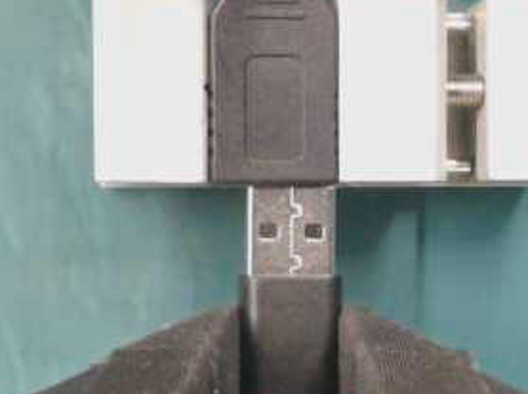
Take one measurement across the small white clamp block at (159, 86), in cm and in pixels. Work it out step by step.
True span ~ 1.3 cm
Edge pixels: (94, 86), (204, 86)
Span in pixels = 204 - 94 = 110 px
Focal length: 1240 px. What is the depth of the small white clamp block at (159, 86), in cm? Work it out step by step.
Depth = focal length * true span / span in pixels = 1240 * 1.3 / 110 = 14.7 cm
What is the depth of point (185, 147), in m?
0.15
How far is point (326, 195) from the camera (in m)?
0.16
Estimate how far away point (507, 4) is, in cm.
15.8
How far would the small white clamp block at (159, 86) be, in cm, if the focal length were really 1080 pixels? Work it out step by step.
Depth = focal length * true span / span in pixels = 1080 * 1.3 / 110 = 12.8 cm
